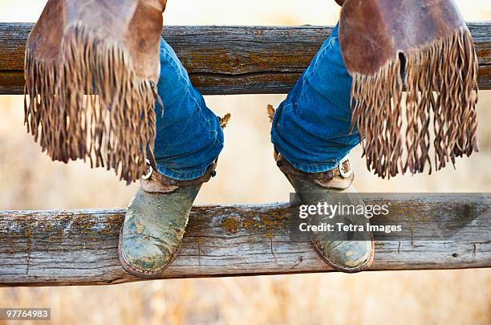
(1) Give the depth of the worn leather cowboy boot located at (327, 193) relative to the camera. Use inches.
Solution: Approx. 68.7 in.
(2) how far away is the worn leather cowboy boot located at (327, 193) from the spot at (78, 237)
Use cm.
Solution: Approx. 47.9 cm.
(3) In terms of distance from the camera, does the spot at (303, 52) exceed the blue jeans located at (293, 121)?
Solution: Yep.
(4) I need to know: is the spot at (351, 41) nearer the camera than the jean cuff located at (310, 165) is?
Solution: Yep.
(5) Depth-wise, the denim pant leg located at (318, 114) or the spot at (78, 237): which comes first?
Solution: The denim pant leg located at (318, 114).
